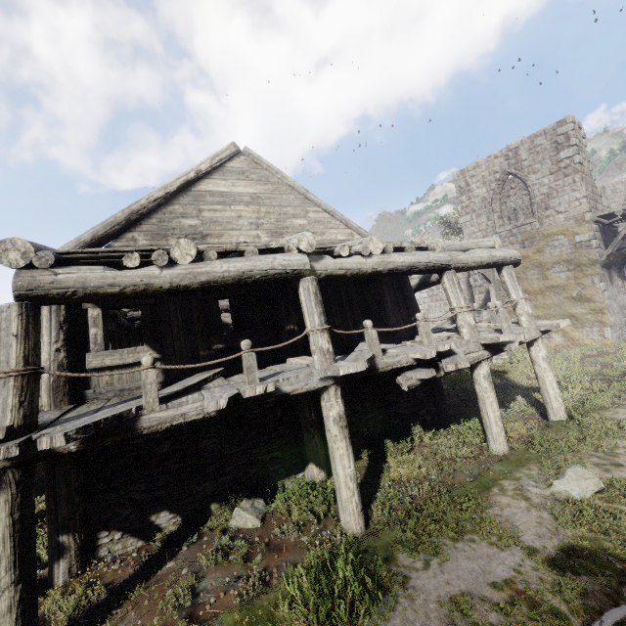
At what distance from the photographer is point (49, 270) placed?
457 cm

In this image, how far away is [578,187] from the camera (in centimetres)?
1511

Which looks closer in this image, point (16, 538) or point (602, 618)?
point (602, 618)

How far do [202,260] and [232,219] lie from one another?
10.3 feet

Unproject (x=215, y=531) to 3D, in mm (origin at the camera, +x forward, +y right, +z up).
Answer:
(6156, -1914, -4300)

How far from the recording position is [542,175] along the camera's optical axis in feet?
53.2

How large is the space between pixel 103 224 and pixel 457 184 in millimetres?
19735

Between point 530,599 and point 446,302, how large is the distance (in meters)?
20.5

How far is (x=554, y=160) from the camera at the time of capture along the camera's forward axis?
15766 mm

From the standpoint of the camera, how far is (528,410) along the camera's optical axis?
9.66 metres

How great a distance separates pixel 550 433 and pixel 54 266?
10205mm

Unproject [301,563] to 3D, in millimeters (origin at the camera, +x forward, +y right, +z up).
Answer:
(4984, -179, -3995)

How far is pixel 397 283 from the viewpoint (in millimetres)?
10117

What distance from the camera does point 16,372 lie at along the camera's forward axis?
4.07 meters

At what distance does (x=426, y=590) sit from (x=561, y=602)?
144 cm

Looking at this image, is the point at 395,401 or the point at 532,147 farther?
the point at 532,147

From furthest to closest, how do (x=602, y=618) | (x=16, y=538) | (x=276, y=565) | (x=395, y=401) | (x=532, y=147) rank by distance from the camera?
(x=532, y=147) → (x=395, y=401) → (x=276, y=565) → (x=16, y=538) → (x=602, y=618)

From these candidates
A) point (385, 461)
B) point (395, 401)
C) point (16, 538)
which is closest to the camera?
point (16, 538)

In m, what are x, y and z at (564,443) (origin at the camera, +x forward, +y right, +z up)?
(7.10, 5.71, -2.96)

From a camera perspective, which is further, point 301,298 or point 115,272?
point 301,298

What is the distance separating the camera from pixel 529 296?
17156 millimetres

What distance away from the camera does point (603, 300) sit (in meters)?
14.8

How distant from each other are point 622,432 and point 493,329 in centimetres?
361
